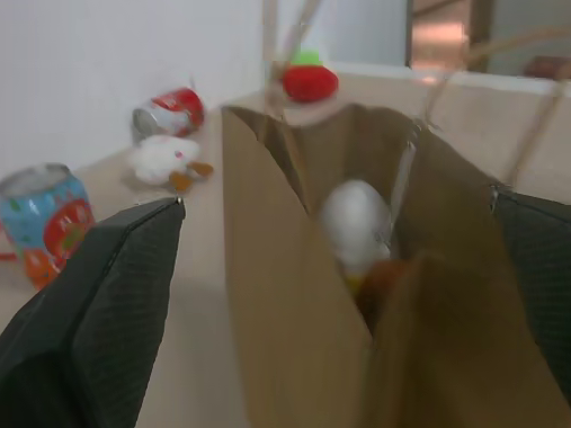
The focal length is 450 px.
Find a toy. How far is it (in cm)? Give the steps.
Pixel: (163, 158)
Edges: (131, 152), (211, 173)
Size in the image = sqrt((211 - 131)^2 + (173 - 152)^2) = 83 px
Real size ≈ 9.1 cm
Distance = focal length * real size / size in the image = 450 * 9.1 / 83 = 49.3 cm
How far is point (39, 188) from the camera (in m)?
0.335
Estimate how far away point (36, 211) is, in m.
0.328
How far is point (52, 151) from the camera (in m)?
0.539
